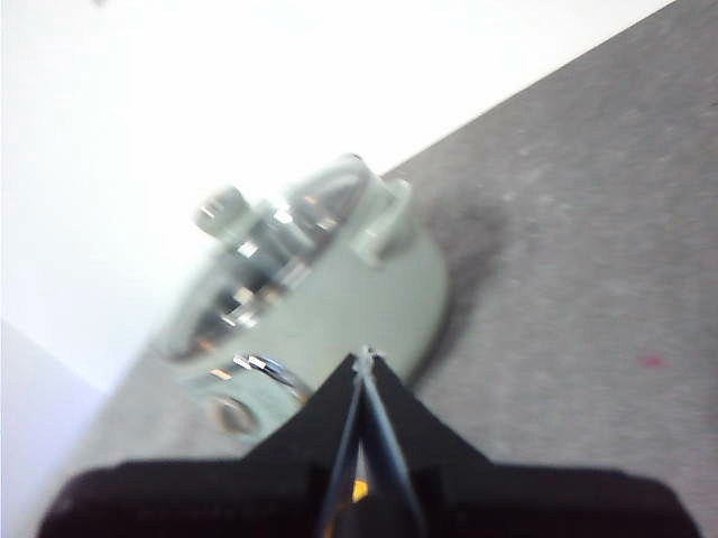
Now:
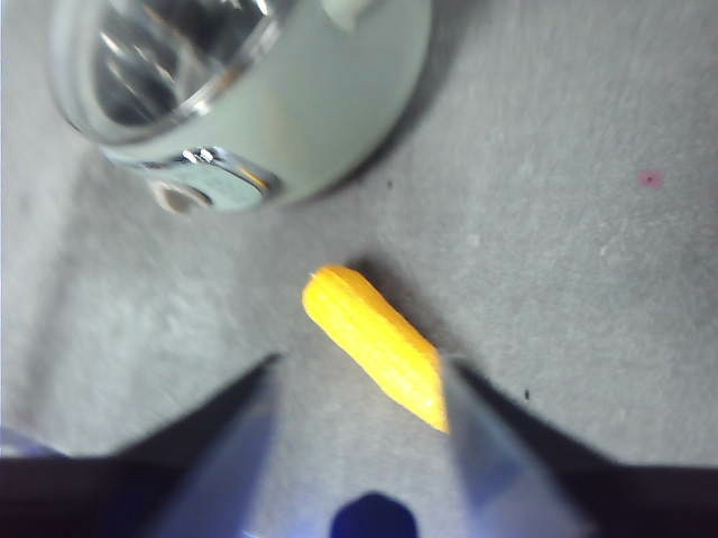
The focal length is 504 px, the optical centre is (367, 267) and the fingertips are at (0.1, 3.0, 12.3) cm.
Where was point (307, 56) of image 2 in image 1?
[336, 286]
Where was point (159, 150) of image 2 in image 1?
[216, 360]
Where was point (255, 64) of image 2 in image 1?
[290, 288]
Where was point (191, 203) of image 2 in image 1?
[240, 422]
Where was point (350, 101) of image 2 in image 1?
[375, 328]
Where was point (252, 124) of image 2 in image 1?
[292, 336]
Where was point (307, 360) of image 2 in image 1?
out of view
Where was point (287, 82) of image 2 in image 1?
[319, 304]
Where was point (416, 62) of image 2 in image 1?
[435, 311]
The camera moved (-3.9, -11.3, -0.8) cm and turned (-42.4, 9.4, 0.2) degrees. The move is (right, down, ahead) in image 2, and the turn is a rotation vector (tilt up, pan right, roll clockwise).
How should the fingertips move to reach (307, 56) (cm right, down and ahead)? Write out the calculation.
Same point in image 1: (336, 286)
Lens distortion: small
Without the rotation = (336, 286) rotated by (42.4, -9.4, -0.2) degrees = (223, -167)
Disparity in y = -167 − 56 = -223 px
Pixels from centre = -167 − 267 = -434 px
Depth = (focal length × move down − pixels from centre × move ahead) ÷ disparity = (504 × (-11.3) − (-434) × (-0.8)) ÷ (-223) = (-5695.2 − 347.2) ÷ (-223) = -6042.4 ÷ (-223) = 27.1 cm
Right of the camera = (x − centre x) × depth ÷ focal length = (307 − 367) × 27.1 ÷ 504 = -3.2 cm
Down from the camera = (y − centre y) × depth ÷ focal length = (56 − 267) × 27.1 ÷ 504 = -11.3 cm
From the fingertips = (right, down, depth) − fingertips = (-3.2, -11.3, 27.1) − (0.1, 3.0, 12.3) = (-3.3, -14.3, 14.8) cm
Between the fingers? no
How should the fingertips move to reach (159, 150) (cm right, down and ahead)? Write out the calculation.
Same point in image 1: (216, 360)
Lens distortion: small
Without the rotation = (216, 360) rotated by (42.4, -9.4, -0.2) degrees = (82, -56)
Disparity in y = -56 − 150 = -206 px
Pixels from centre = -56 − 267 = -323 px
Depth = (focal length × move down − pixels from centre × move ahead) ÷ disparity = (504 × (-11.3) − (-323) × (-0.8)) ÷ (-206) = (-5695.2 − 258.4) ÷ (-206) = -5953.6 ÷ (-206) = 28.9 cm
Right of the camera = (x − centre x) × depth ÷ focal length = (159 − 367) × 28.9 ÷ 504 = -11.9 cm
Down from the camera = (y − centre y) × depth ÷ focal length = (150 − 267) × 28.9 ÷ 504 = -6.7 cm
From the fingertips = (right, down, depth) − fingertips = (-11.9, -6.7, 28.9) − (0.1, 3.0, 12.3) = (-12.0, -9.7, 16.6) cm
Between the fingers? no
